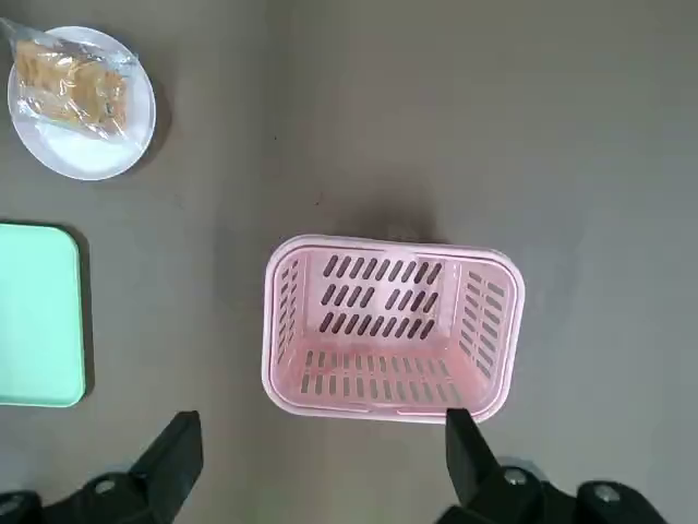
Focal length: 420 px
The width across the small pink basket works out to 27.6 centimetres.
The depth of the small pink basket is 61.4 centimetres.
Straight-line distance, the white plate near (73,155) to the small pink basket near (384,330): 48.6 centimetres.
